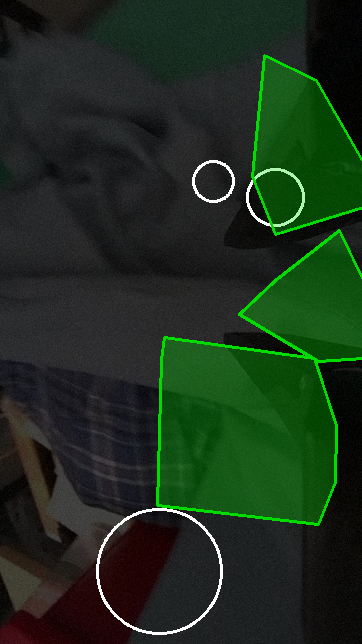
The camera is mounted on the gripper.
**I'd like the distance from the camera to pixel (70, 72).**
around 260 millimeters

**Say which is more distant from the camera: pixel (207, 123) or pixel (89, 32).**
pixel (89, 32)

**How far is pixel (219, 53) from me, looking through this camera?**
around 265 millimeters

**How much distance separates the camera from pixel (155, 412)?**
around 269 millimeters

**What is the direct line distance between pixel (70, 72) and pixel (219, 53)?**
around 123 millimeters

